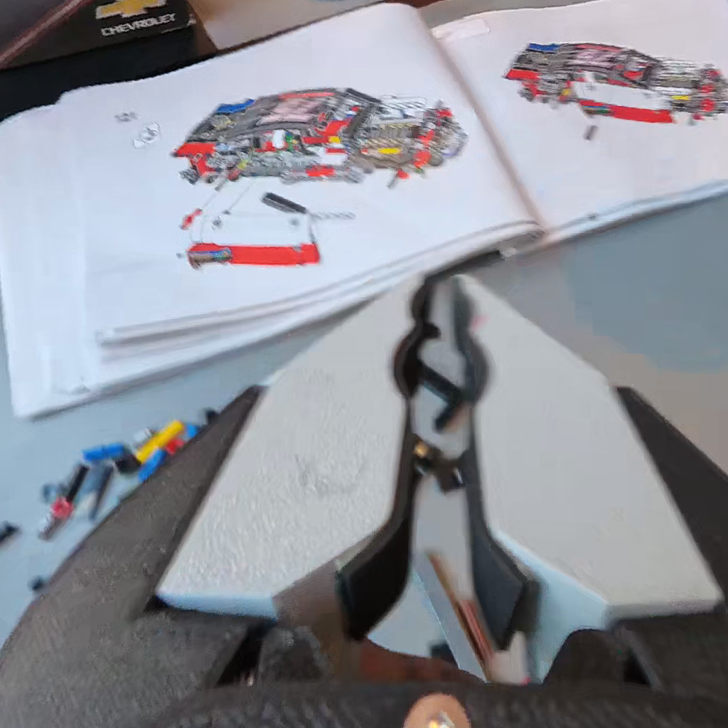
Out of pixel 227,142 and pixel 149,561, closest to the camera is pixel 149,561.
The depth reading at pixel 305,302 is 29.0 centimeters.
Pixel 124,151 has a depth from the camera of 34.5 centimeters.
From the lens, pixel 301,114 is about 33.8 centimeters away.
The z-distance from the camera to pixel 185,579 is 7.1 centimeters.
